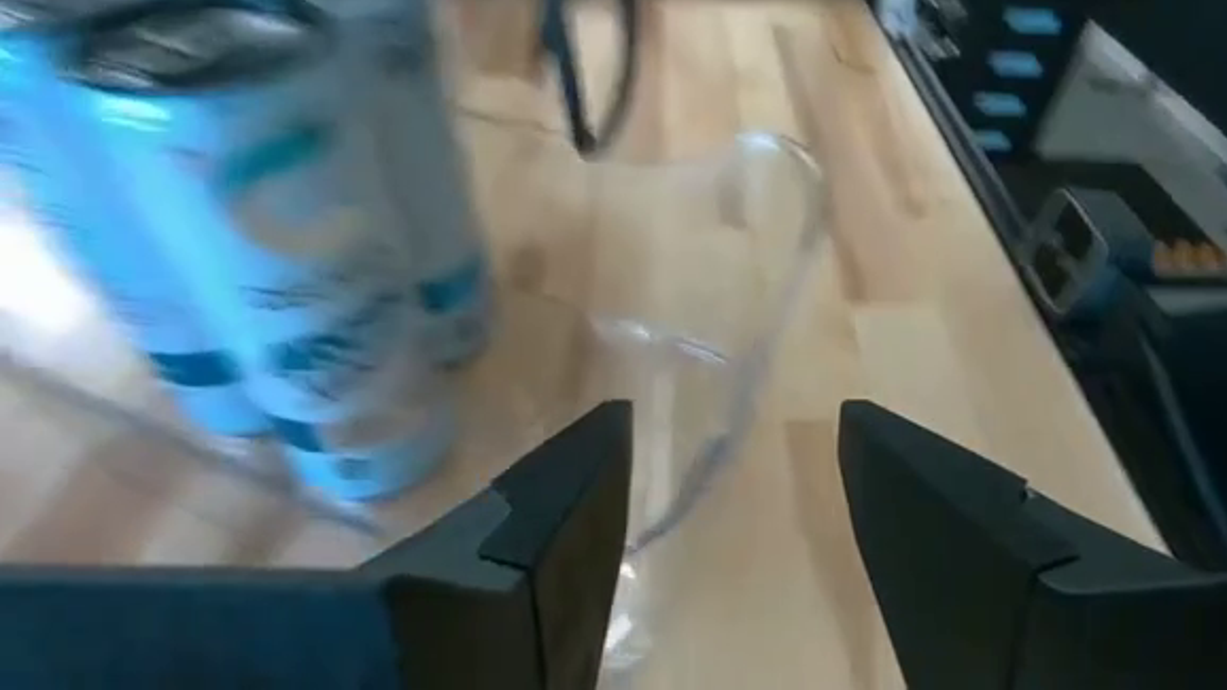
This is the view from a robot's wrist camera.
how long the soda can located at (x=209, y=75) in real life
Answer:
161 mm
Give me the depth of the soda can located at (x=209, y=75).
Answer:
145 mm
